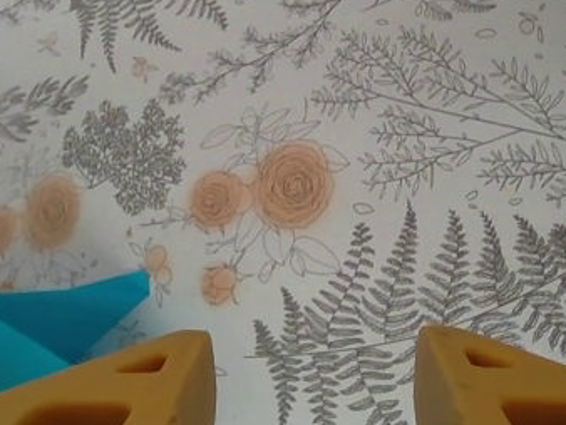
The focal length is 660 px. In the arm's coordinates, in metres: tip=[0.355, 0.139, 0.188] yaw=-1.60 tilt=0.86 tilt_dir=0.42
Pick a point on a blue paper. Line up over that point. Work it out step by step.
Blue paper: pixel (2, 342)
Going straight down, the gripper lands at: (527, 336)
Gap right in the image ≈ -0.200 m
Gap up in the image ≈ -0.003 m
Image right, in the arm's axes = (cos(yaw), sin(yaw)) = (cos(-1.60), sin(-1.60)) = (-0.029, -1.000)
Image up, in the arm's axes = (-sin(yaw), cos(yaw)) = (1.000, -0.029)
Move = gap right * image right + gap up * image up = -0.200 * (-0.029, -1.000) + (-0.003) * (1.000, -0.029) = (0.003, 0.200) m
New position = tip + move = (0.355, 0.139) + (0.003, 0.200) = (0.358, 0.339) m
Distance to move = sqrt(0.003^2 + 0.200^2) = 0.200 m
Lined up already (within 0.02 m)? 0.200 >= 0.02, so no
